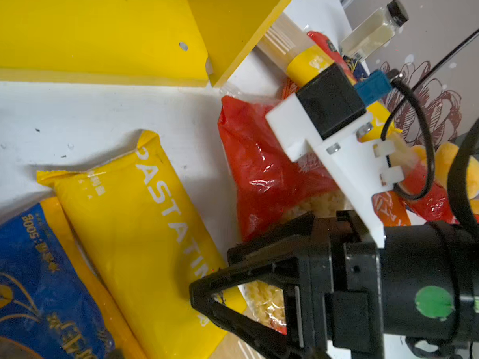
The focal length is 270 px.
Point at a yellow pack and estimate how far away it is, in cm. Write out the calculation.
Position in the image: (131, 212)
Edge pixels: (102, 165), (215, 347)
Span in the image = sqrt((215 - 102)**2 + (347 - 165)**2) = 214 px
Real span ~ 13.8 cm
Depth = focal length * real span / span in the image = 270 * 13.8 / 214 = 17.4 cm
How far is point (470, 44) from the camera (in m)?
0.51
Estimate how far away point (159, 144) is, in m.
0.21
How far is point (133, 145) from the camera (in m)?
0.22
